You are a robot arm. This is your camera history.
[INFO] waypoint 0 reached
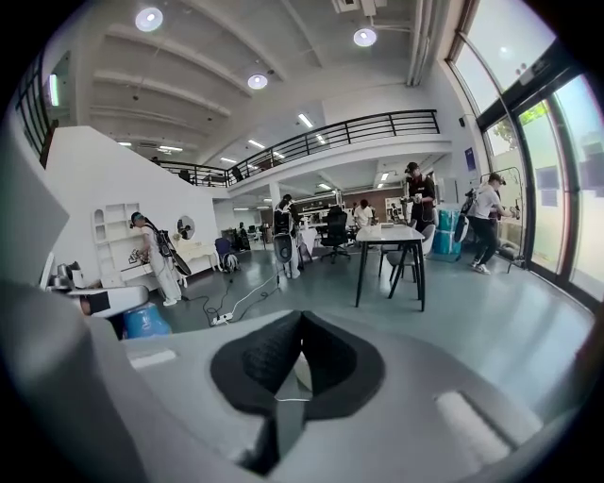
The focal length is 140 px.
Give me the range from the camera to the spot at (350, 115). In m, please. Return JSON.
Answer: {"estimate_m": 3.34}
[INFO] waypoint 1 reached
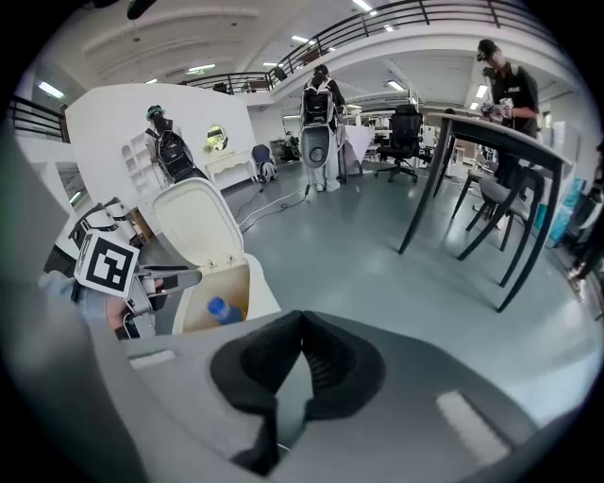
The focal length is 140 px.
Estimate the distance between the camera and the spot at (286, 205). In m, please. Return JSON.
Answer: {"estimate_m": 1.63}
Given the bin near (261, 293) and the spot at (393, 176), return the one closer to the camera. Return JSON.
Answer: {"estimate": "bin near (261, 293)"}
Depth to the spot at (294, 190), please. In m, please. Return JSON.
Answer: {"estimate_m": 2.03}
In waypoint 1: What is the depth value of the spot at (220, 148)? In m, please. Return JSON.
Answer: {"estimate_m": 2.57}
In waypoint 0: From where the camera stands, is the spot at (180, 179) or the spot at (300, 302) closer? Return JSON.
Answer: {"estimate": "spot at (300, 302)"}
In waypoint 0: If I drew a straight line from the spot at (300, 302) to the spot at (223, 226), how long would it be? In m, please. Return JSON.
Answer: {"estimate_m": 6.51}
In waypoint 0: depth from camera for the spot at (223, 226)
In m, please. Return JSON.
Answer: {"estimate_m": 6.62}
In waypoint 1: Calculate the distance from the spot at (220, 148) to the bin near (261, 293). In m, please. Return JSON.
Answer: {"estimate_m": 3.59}
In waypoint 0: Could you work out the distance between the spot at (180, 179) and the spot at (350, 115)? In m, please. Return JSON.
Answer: {"estimate_m": 5.01}
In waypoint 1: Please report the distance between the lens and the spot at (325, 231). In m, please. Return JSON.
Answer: {"estimate_m": 1.09}
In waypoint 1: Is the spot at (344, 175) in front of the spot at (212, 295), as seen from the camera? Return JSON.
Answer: {"estimate": false}
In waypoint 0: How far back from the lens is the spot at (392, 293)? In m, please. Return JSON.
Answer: {"estimate_m": 1.38}
